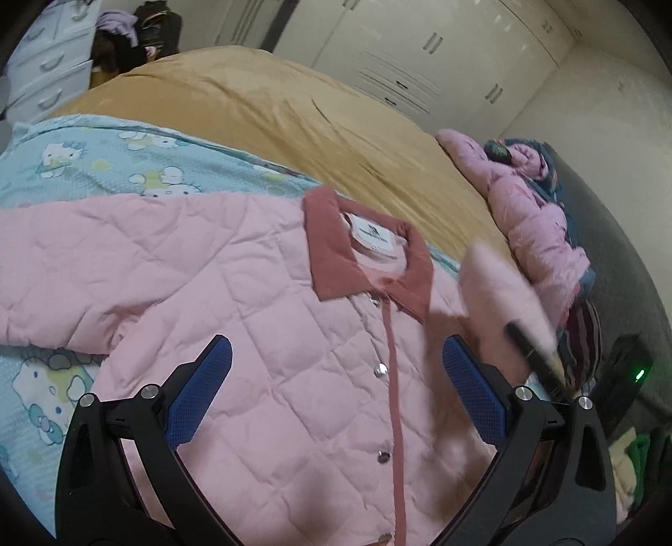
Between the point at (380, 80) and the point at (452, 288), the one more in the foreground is the point at (452, 288).
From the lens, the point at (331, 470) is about eighteen centimetres away.
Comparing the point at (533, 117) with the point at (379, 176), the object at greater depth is the point at (533, 117).
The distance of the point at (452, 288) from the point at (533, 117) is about two hundred sixty-six centimetres.
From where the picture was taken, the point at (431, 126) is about two hundred seventeen centimetres away.
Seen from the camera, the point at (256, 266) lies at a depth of twenty-six centimetres.
